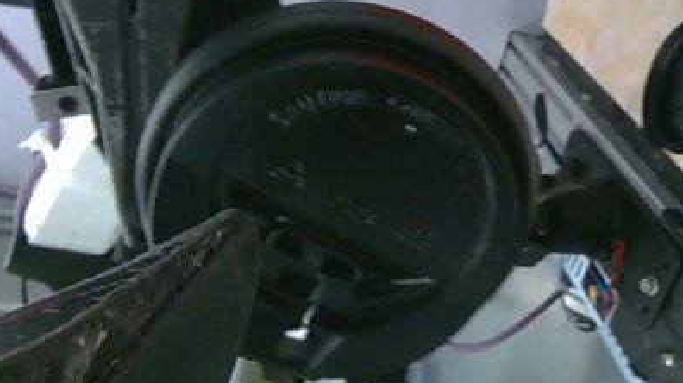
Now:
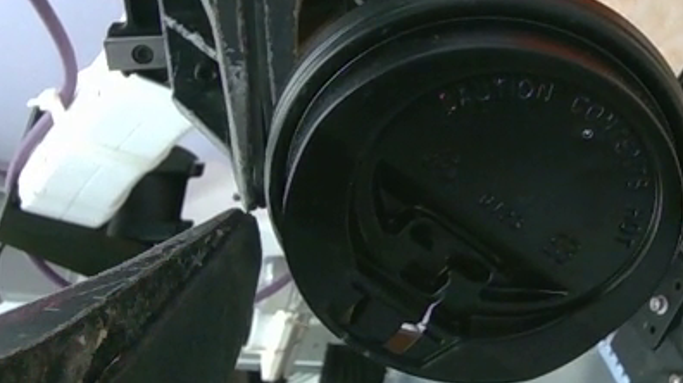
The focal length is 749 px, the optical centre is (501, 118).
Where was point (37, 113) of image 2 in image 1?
[32, 152]
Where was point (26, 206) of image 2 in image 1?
[33, 240]
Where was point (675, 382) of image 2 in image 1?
[668, 360]
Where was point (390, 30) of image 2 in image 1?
moved
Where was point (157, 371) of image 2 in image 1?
on the gripper
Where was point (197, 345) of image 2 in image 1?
on the gripper
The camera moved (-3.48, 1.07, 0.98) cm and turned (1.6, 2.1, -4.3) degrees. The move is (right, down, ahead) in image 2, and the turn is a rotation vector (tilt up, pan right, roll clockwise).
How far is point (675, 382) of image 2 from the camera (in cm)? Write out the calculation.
In image 1: (668, 360)
Lens distortion: small
With the camera's turn undone = (668, 360) rotated by (-1.6, -2.1, 4.3) degrees = (622, 392)
Shift in x = 622 - 675 = -53 px
Pixels from centre = 622 - 501 = 121 px
Depth = (focal length * move right - pixels from centre * move ahead) / shift = (749 * (-3.48) - 121 * 0.98) / (-53) = (-2606.52 - 118.58) / (-53) = -2725.1 / (-53) = 51.4 cm
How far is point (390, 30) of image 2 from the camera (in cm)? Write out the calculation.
In image 1: it moved, so can't triangulate
Depth by eye: about 14.2 cm
